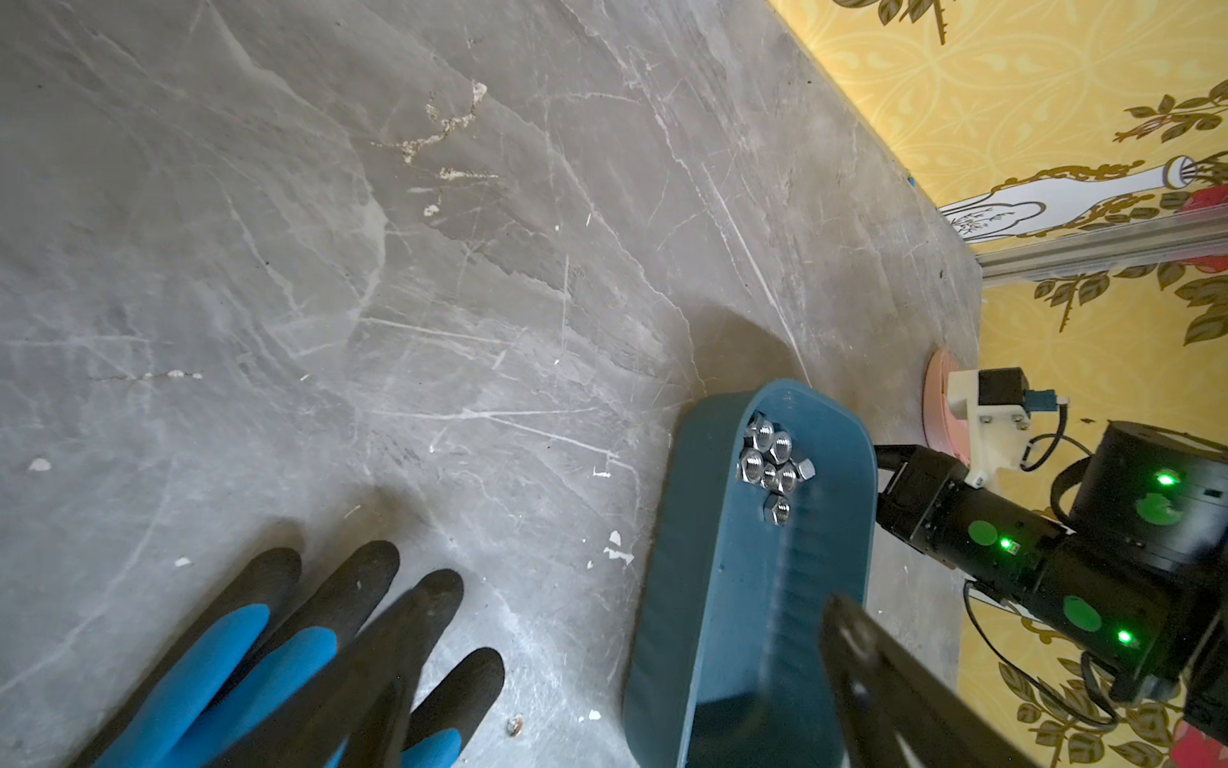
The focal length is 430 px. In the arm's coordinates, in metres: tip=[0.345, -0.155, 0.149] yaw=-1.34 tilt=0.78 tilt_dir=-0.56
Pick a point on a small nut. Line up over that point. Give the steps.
Small nut: pixel (782, 443)
Spot straight below the gripper: (451, 493)
Error right in the image ≈ 0.247 m
Error up in the image ≈ 0.009 m
Image right, in the arm's axes = (cos(yaw), sin(yaw)) = (cos(-1.34), sin(-1.34)) = (0.229, -0.973)
Image up, in the arm's axes = (-sin(yaw), cos(yaw)) = (0.973, 0.229)
Move = error right × image right + error up × image up = 0.247 × (0.229, -0.973) + 0.009 × (0.973, 0.229) = (0.065, -0.238) m
Goal = tip + move = (0.345, -0.155) + (0.065, -0.238) = (0.410, -0.393) m
Distance to move = √(0.065² + (-0.238)²) = 0.247 m
Lined up already (within 0.02 m)? 0.247 ≥ 0.02, so no
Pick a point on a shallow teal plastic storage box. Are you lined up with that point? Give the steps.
Shallow teal plastic storage box: pixel (726, 699)
Spot straight below the gripper: (451, 493)
Error right in the image ≈ 0.192 m
Error up in the image ≈ -0.161 m
Image right, in the arm's axes = (cos(yaw), sin(yaw)) = (cos(-1.34), sin(-1.34)) = (0.229, -0.973)
Image up, in the arm's axes = (-sin(yaw), cos(yaw)) = (0.973, 0.229)
Move = error right × image right + error up × image up = 0.192 × (0.229, -0.973) + (-0.161) × (0.973, 0.229) = (-0.113, -0.224) m
Goal = tip + move = (0.345, -0.155) + (-0.113, -0.224) = (0.232, -0.379) m
Distance to move = √((-0.113)² + (-0.224)²) = 0.251 m
Lined up (within 0.02 m)? 0.251 ≥ 0.02, so no
